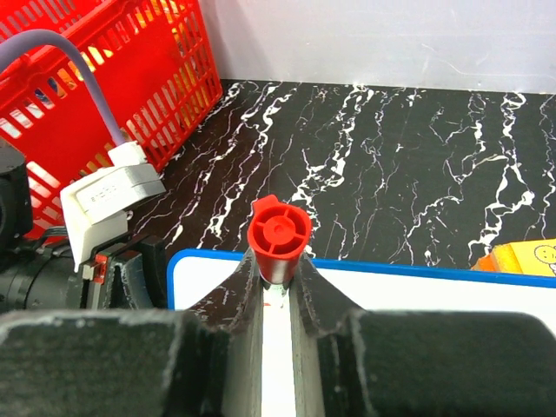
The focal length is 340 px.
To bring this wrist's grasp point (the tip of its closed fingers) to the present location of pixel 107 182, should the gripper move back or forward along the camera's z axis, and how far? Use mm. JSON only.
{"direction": "forward", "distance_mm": 63}

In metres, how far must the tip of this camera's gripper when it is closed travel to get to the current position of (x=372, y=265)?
0.080

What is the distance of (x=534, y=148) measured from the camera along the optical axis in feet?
1.340

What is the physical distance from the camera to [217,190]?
497 millimetres

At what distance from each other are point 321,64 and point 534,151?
1.090 feet

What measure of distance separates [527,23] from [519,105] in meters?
0.102

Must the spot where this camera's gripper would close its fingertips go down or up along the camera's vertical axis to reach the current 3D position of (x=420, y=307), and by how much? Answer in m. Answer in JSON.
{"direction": "down", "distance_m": 0.035}

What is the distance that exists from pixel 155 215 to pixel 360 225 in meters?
0.293

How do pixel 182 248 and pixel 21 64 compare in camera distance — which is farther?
pixel 182 248

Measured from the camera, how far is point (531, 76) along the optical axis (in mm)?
446

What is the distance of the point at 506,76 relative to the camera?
1.505 ft

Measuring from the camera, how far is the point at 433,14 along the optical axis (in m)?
0.430

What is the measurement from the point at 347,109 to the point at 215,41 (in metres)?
0.271

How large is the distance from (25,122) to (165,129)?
0.646ft

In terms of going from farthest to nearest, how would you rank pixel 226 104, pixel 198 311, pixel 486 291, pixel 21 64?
pixel 226 104 → pixel 21 64 → pixel 486 291 → pixel 198 311

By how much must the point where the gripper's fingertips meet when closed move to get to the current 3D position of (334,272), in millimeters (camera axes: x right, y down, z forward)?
(35, 18, 62)

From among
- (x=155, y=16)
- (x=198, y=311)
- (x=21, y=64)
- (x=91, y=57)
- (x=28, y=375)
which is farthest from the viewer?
(x=155, y=16)

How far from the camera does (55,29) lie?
0.593m

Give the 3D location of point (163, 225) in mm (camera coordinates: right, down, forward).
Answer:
(-167, 19, 481)

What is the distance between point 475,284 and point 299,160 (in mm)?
338

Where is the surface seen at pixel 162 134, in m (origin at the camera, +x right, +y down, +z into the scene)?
(-0.180, -0.119, 0.516)

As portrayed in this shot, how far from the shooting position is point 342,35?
50.2cm

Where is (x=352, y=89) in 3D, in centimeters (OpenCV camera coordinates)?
(11.6, -20.1, 55.6)

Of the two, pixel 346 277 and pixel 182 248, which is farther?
pixel 182 248

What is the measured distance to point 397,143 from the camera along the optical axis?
0.466m

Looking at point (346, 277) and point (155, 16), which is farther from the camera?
point (155, 16)

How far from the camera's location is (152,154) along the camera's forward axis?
515 mm
